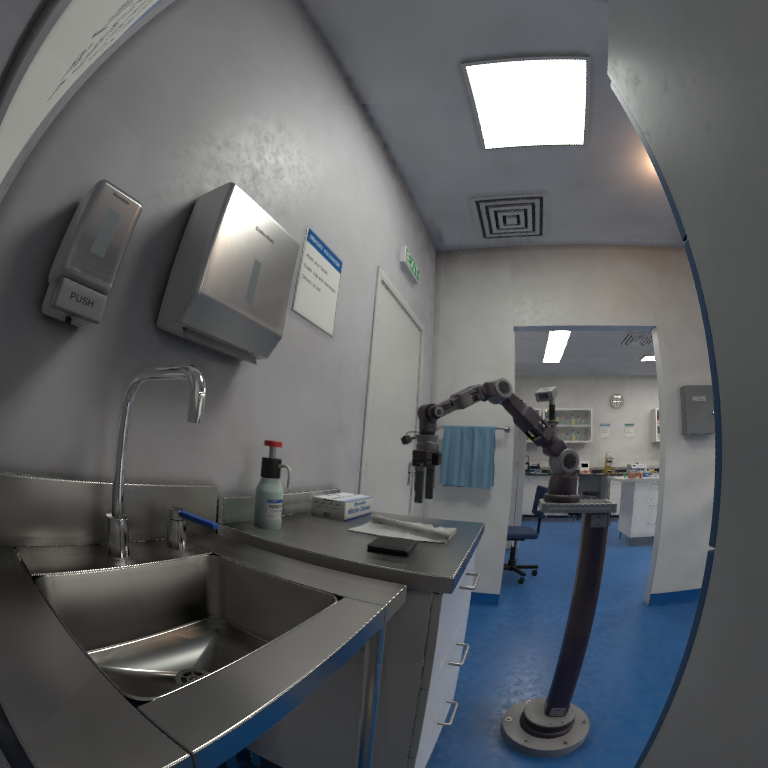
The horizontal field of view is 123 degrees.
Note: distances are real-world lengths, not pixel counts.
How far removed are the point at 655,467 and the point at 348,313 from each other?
7261 mm

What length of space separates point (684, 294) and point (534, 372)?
4672 mm

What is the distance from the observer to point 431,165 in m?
1.980

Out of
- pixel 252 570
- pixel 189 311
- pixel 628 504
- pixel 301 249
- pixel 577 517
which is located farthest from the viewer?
pixel 577 517

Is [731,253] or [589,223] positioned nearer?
[731,253]

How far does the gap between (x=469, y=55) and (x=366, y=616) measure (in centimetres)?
206.7

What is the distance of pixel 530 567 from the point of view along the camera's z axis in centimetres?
286.9

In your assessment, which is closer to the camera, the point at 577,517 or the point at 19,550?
the point at 19,550

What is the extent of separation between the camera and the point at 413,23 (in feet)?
3.301

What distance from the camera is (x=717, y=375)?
0.254 meters

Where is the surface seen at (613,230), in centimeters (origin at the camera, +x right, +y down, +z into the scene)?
(183.6, -122.8, 225.8)

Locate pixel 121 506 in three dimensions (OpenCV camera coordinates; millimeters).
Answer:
(-448, 209, 468)

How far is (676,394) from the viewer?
6.704 ft

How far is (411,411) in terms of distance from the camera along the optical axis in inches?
90.81

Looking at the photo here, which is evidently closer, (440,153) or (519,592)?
(440,153)

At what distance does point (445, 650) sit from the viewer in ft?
2.165

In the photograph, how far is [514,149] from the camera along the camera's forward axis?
1.696 metres

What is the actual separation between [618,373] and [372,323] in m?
6.575

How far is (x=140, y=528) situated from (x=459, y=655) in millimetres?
1054

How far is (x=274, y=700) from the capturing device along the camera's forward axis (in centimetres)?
21.6

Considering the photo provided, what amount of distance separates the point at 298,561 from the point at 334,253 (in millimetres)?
1106

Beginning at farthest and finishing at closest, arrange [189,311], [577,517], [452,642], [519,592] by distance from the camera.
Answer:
1. [577,517]
2. [519,592]
3. [452,642]
4. [189,311]

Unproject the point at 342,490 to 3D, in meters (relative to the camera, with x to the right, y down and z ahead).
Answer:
(-0.169, 0.433, 1.401)
